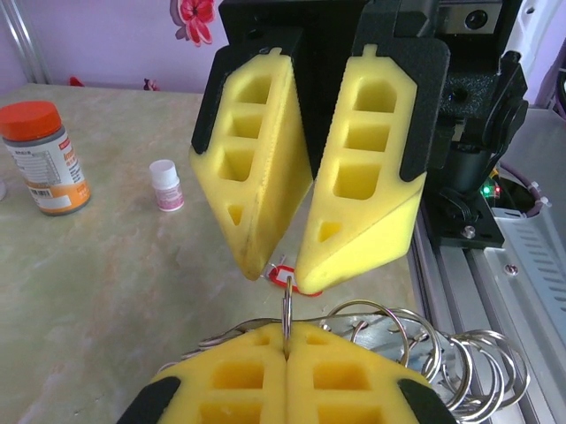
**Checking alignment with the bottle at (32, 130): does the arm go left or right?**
left

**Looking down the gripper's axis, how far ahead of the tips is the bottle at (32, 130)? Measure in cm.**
approx. 23.9 centimetres

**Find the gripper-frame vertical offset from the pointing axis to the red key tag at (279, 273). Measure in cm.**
12.5 centimetres down

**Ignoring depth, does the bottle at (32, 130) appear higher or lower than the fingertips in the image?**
higher

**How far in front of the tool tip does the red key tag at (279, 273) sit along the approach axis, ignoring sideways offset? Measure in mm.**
approx. 172 millimetres

